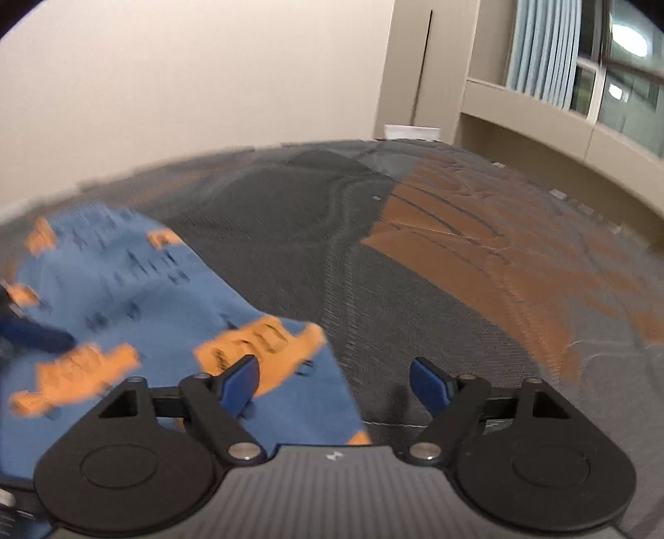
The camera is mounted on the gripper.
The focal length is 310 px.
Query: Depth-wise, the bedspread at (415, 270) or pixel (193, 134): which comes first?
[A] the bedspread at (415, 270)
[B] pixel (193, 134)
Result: [A]
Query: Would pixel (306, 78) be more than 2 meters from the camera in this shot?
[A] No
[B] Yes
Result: [A]
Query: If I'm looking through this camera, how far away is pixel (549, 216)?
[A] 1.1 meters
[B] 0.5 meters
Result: [B]
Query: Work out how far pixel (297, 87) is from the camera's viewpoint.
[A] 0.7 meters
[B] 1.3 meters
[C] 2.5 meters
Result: [B]
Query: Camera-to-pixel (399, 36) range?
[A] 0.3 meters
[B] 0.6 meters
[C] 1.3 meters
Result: [C]
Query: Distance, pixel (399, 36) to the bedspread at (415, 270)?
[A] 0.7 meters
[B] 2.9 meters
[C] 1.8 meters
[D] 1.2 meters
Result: [C]
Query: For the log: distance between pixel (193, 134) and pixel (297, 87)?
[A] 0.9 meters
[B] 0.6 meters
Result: [B]
